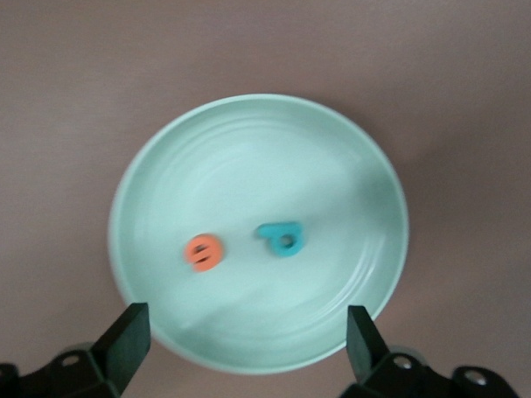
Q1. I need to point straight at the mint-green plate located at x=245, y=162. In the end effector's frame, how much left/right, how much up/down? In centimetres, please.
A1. left 0.8 cm, then up 7.0 cm

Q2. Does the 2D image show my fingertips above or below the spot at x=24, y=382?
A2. above

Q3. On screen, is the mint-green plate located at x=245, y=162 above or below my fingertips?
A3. above

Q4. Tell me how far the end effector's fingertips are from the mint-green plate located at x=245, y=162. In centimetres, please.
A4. roughly 10.8 cm

